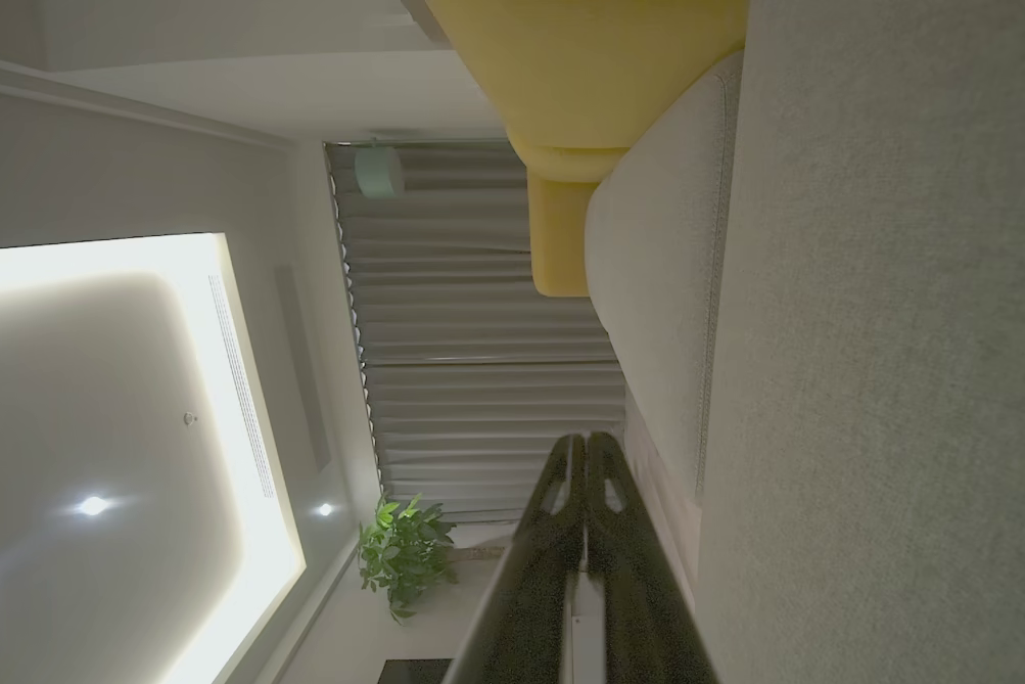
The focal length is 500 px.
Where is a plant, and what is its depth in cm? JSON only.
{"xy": [402, 552], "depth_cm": 338.8}
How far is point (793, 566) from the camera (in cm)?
25.3
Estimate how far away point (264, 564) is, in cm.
325.8
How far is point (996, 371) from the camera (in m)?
0.139
